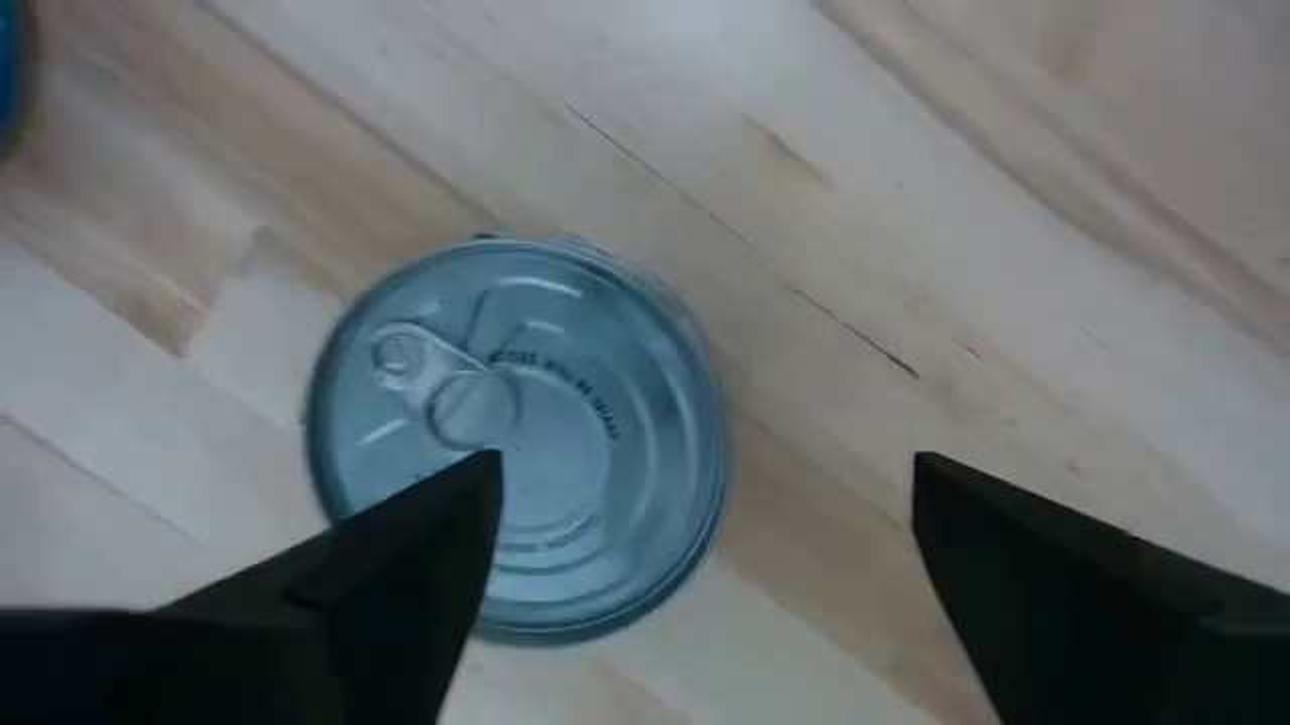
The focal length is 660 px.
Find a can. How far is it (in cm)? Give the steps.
Position in the image: (521, 351)
Endpoints: (365, 296), (701, 562)
Size in pixels = √((701 − 365)² + (562 − 296)²) = 429 px
True size ≈ 8.8 cm
Distance from the camera = focal length × true size ÷ size in pixels = 660 × 8.8 ÷ 429 = 13.5 cm
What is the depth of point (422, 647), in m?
0.08
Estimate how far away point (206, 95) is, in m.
0.15
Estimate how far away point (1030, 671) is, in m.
0.08
